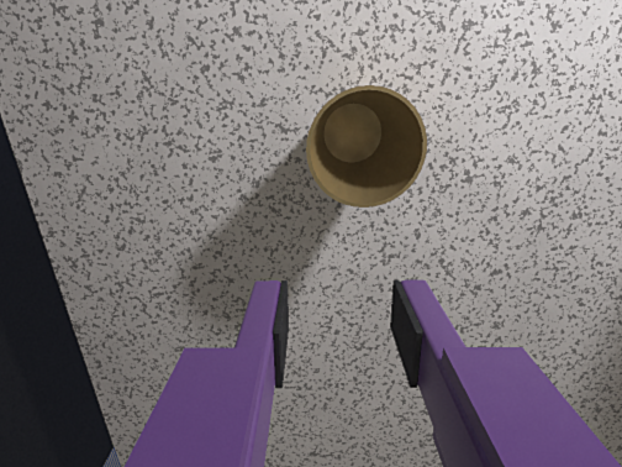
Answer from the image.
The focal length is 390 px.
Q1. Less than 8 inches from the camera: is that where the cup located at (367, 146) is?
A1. No

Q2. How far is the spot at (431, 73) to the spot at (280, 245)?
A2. About 9 inches apart.

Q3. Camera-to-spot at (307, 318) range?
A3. The spot at (307, 318) sits about 18 inches away.

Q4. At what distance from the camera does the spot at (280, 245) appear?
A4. About 17 inches.

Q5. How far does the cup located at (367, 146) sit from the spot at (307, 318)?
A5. About 8 inches.

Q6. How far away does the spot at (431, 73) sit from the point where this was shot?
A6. Roughly 14 inches from the viewpoint.

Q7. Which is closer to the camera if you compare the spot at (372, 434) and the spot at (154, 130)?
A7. That's the spot at (154, 130).

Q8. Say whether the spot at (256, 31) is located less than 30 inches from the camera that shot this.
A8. Yes

